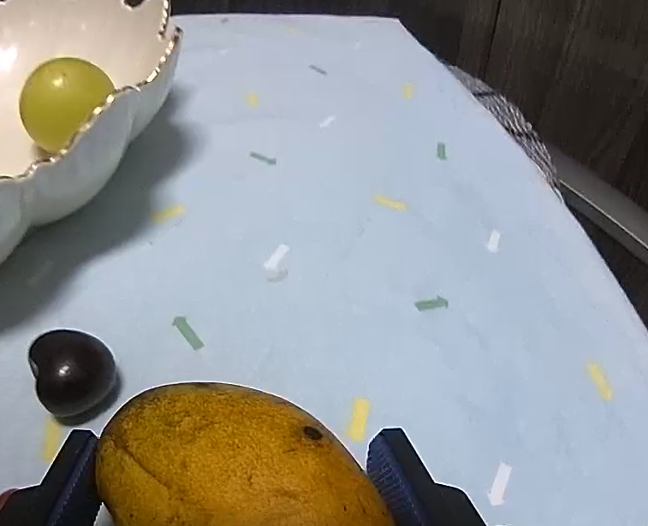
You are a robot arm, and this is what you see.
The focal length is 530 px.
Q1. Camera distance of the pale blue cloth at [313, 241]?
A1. Around 21.6 centimeters.

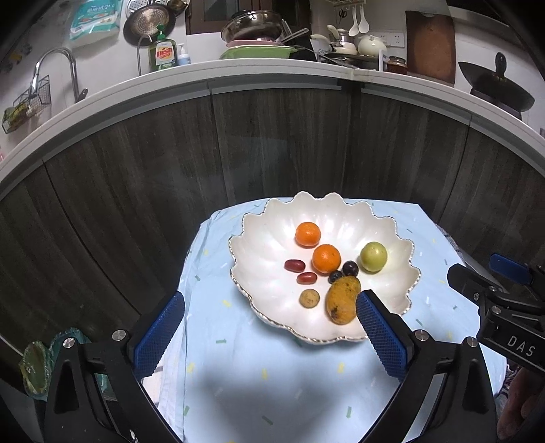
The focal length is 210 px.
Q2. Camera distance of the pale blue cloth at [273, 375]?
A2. Around 21.2 centimeters.

